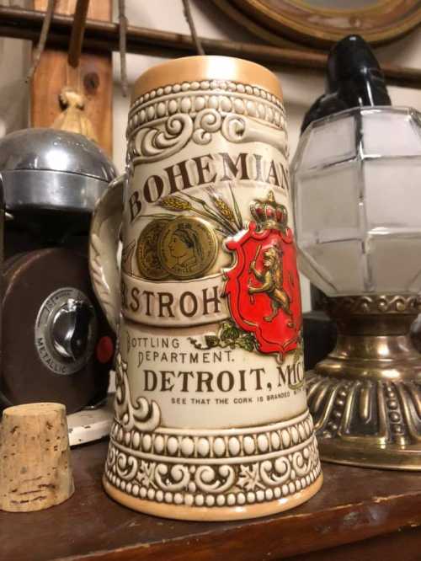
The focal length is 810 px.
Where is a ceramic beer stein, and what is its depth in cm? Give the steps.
Position in the image: (205, 299)
Opposite edges: (198, 56), (211, 518)
Apparent size = √((211 − 198)² + (518 − 56)²) = 462 px
Physical size ≈ 17.2 cm
Depth = focal length × physical size / apparent size = 810 × 17.2 / 462 = 30.2 cm
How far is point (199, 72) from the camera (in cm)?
30.6
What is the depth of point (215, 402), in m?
0.294
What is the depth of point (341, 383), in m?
0.381
